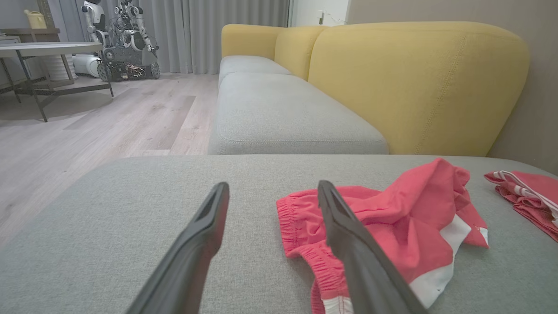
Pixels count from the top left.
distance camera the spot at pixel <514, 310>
Approximately 0.21m.
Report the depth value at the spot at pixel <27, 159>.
Approximately 1.04m.
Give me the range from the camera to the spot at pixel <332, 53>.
Approximately 1.26m.
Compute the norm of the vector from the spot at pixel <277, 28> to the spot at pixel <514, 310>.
Approximately 2.99m.
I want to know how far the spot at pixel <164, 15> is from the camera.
Approximately 3.05m.
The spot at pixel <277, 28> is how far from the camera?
Approximately 2.70m.
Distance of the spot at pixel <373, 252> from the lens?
Approximately 0.07m.
